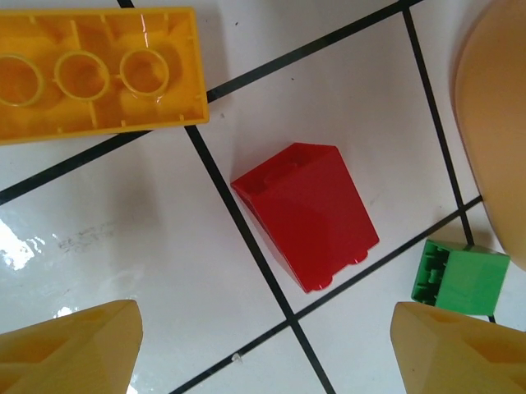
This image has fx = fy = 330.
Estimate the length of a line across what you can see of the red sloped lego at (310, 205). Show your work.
Physical size ≈ 4.9 cm
Edges: (275, 154), (351, 264)
Size in pixels = √((351 − 275)² + (264 − 154)²) = 134 px
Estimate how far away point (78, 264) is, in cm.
11.4
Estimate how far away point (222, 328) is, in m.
0.135
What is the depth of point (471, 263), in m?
0.149
